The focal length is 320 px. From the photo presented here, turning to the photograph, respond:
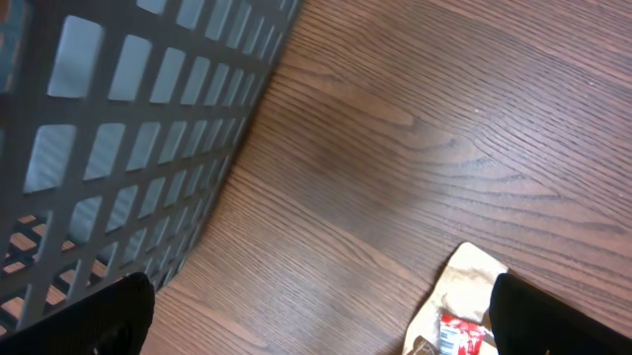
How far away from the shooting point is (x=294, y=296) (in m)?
0.33

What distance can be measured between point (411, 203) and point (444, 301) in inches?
3.49

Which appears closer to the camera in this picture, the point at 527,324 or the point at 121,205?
the point at 527,324

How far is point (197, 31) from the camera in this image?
16.1 centimetres

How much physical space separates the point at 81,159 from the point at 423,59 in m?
0.25

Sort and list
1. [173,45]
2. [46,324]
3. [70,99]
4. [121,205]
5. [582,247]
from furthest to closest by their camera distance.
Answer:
[582,247] > [121,205] > [173,45] > [70,99] > [46,324]

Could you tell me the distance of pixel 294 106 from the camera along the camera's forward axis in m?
0.30

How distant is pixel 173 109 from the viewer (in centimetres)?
17.4

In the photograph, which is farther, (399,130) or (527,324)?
(399,130)

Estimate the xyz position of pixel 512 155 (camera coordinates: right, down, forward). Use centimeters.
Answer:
(16.1, -2.0, 26.4)

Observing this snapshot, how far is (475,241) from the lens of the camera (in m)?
0.28

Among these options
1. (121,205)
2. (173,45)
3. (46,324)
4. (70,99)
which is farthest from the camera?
(121,205)

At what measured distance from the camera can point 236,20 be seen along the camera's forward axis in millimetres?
191

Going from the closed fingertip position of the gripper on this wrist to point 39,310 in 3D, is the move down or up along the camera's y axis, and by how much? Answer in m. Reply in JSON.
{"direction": "down", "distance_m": 0.027}

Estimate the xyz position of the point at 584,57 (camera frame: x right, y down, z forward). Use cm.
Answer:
(20.3, -9.3, 24.2)

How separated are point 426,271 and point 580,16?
23.7cm

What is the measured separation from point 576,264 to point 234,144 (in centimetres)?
31.1

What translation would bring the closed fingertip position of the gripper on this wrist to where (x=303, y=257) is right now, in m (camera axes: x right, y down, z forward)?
(-0.013, 0.046, 0.229)

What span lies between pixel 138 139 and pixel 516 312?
0.17 meters

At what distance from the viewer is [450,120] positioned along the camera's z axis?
10.69 inches

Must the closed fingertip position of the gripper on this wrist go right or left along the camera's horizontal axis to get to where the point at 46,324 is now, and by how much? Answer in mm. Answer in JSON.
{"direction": "left", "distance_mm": 53}

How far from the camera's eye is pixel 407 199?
291mm

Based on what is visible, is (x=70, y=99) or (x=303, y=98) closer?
(x=70, y=99)

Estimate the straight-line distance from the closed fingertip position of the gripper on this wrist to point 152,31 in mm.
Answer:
122

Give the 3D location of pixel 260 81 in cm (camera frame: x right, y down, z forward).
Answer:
(-5.0, -8.5, 27.8)

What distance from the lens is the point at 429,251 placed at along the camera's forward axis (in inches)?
11.52

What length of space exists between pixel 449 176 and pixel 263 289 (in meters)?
0.22
